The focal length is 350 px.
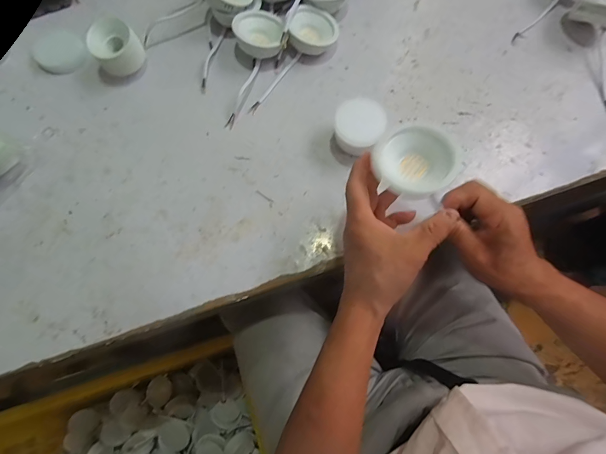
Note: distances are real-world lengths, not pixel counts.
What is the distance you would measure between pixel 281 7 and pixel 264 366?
0.49 meters

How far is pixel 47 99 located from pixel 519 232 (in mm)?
581

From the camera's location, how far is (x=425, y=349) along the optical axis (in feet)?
1.60

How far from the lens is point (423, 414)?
1.193ft

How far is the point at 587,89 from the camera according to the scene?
0.46 metres

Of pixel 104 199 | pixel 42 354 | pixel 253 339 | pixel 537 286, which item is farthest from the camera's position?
pixel 253 339

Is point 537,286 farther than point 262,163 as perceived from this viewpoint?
No

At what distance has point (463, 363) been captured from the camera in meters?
0.46

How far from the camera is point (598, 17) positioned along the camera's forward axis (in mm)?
443

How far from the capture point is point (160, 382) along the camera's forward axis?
892 millimetres

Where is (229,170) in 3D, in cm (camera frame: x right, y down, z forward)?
(-9.0, -6.9, 42.9)

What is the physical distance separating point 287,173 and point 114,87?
26.2 centimetres

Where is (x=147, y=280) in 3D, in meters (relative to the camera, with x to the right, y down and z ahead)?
(-0.175, 0.061, 0.393)

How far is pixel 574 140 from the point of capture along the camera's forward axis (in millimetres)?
437

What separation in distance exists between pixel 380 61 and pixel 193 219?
1.061 feet

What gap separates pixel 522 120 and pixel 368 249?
31.1 cm

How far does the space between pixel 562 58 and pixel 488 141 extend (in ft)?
0.57

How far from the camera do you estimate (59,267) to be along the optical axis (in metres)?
0.40

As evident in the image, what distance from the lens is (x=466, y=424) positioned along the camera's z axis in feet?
0.91

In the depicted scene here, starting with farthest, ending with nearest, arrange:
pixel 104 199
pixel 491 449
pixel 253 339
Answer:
1. pixel 253 339
2. pixel 104 199
3. pixel 491 449

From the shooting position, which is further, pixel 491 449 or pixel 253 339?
pixel 253 339

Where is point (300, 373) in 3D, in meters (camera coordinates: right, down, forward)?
(-0.004, 0.183, 0.435)

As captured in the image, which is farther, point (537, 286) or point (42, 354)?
point (42, 354)
